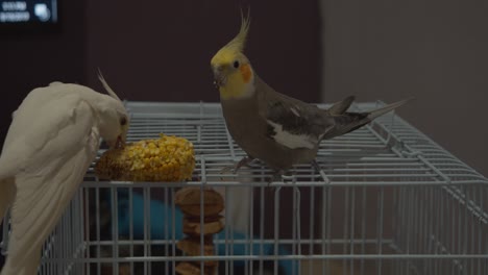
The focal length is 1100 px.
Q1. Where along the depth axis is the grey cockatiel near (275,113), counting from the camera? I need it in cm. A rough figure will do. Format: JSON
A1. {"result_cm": 111}

